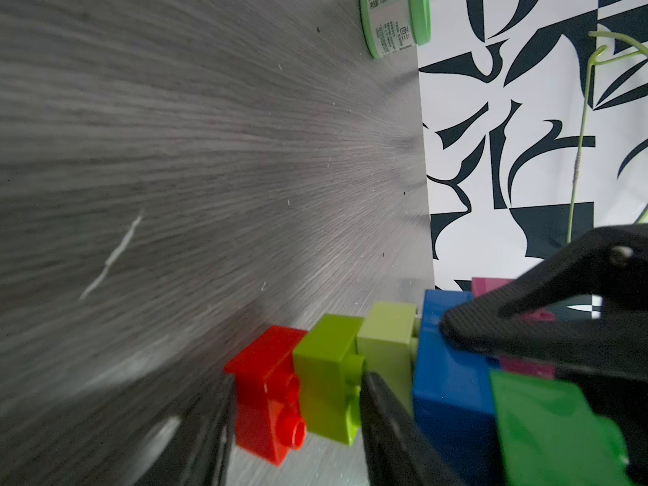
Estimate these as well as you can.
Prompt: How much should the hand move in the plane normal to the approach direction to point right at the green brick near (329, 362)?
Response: Right 1.3 centimeters; up 1.7 centimeters

